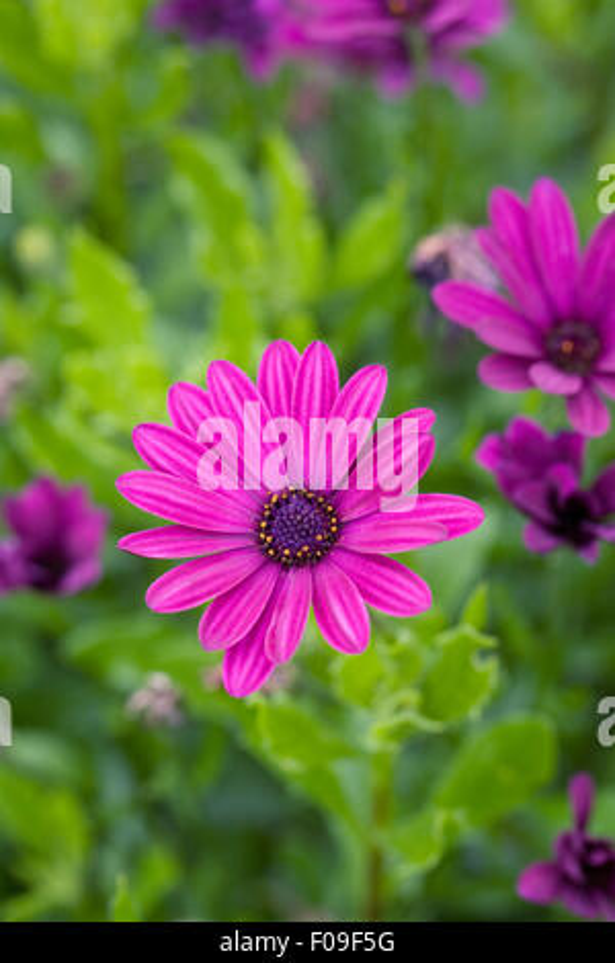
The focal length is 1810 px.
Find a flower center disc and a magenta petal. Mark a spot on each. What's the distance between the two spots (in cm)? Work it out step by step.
Flower center disc: pixel (298, 527), depth ≈ 29.6 cm
Magenta petal: pixel (312, 400), depth ≈ 28.6 cm
Offset in the image plane ≈ 2.0 cm
Depth offset = 29.6 - 28.6 = 1.0 cm
Distance = √(offset in the image plane² + depth offset²) = √(2.0² + 1.0²) = 2.2 cm
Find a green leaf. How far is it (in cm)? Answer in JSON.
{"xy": [294, 226], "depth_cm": 43.3}
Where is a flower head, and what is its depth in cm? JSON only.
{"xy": [285, 507], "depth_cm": 30.1}
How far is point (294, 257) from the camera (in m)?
0.438
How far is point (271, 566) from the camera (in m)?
0.295
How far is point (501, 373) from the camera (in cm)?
31.0
